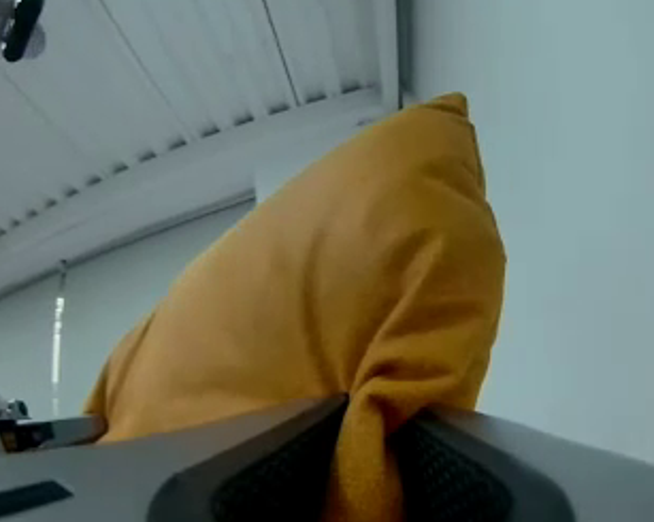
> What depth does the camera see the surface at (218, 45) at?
About 145.6 centimeters
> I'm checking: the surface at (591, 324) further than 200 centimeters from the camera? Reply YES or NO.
NO
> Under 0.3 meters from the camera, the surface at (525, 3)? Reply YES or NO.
NO
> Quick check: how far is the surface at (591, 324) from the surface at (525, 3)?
About 94.3 centimeters
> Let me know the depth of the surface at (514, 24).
About 67.2 centimeters
